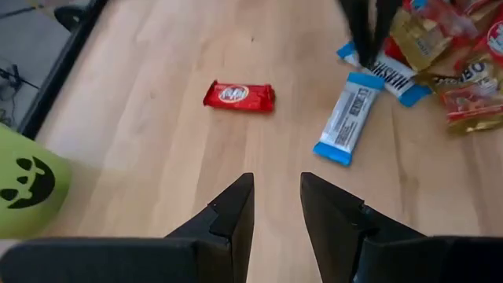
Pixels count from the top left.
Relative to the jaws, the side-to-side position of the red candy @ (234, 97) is 0.03 m left.
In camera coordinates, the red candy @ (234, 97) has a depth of 0.28 m.
